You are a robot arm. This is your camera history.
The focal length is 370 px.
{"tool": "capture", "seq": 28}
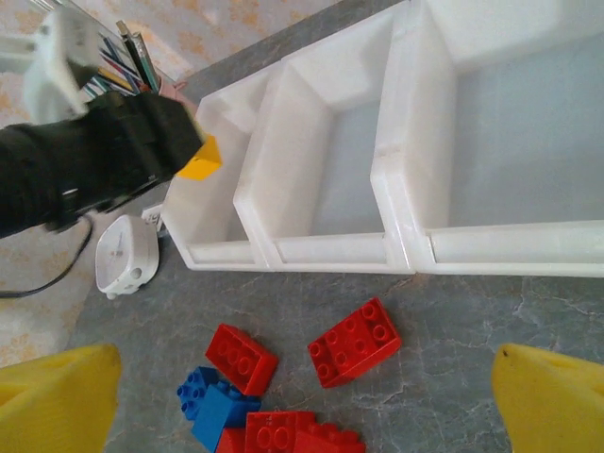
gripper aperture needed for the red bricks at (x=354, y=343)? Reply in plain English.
My estimate is 36 mm.
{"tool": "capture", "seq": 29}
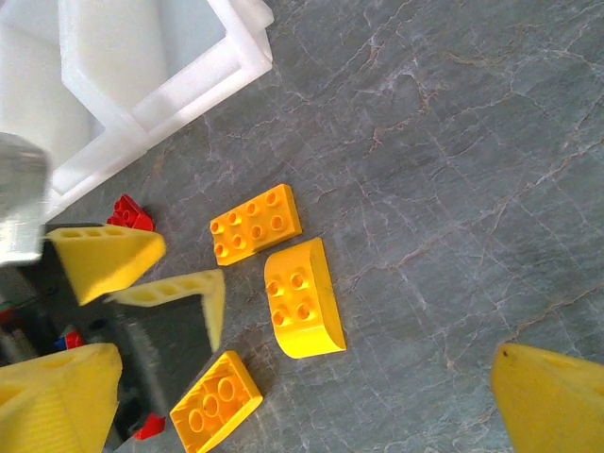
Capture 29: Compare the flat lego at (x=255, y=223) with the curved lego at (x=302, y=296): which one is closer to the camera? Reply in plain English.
Should be the curved lego.
